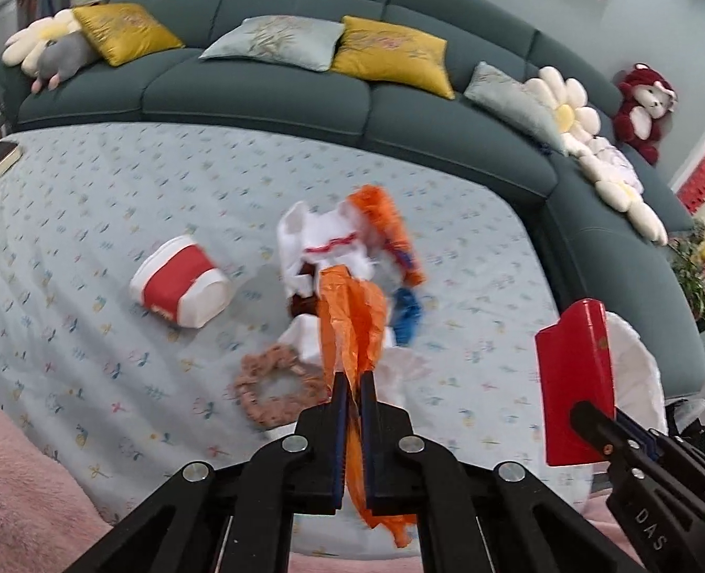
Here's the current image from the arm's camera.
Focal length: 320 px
how far away is point (229, 308) from the camera in this shot
Reply in plain English.

It's roughly 300 millimetres from the lens.

How much farther from the camera is point (504, 273) than point (172, 215)? Reply in plain English.

Close to 87 millimetres.

Compare the depth of point (606, 342) and point (604, 252); which is closer to the camera? Reply in plain English.

Pretty sure it's point (606, 342).

